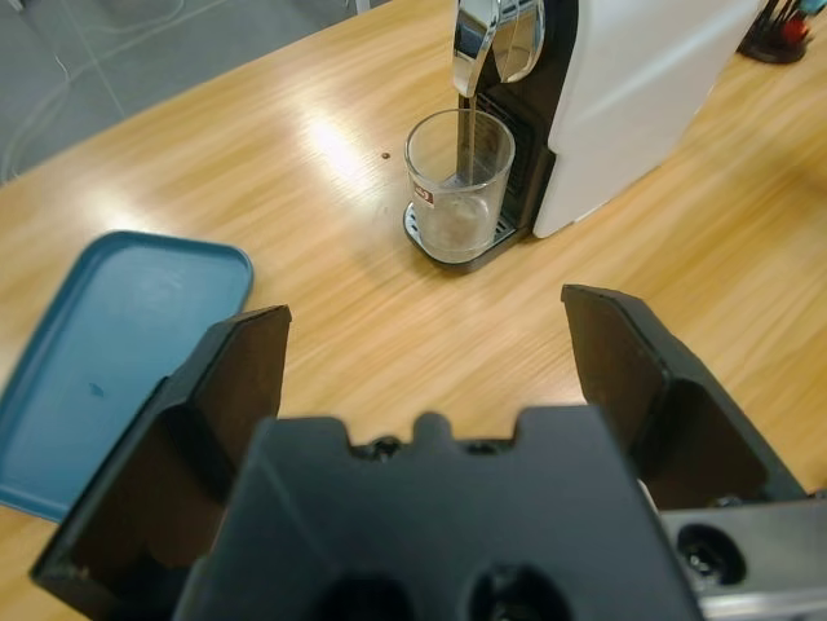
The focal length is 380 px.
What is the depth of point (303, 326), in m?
0.324
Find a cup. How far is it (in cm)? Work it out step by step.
Pixel: (458, 149)
Endpoints: (409, 173), (503, 197)
Size in pixels = √((503 − 409)² + (197 − 173)²) = 97 px
Physical size ≈ 6.6 cm
Distance from the camera = focal length × physical size / size in pixels = 380 × 6.6 / 97 = 25.9 cm
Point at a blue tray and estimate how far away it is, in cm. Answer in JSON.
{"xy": [138, 298], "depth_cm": 33.9}
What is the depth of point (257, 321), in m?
0.102
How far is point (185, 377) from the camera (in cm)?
7.9
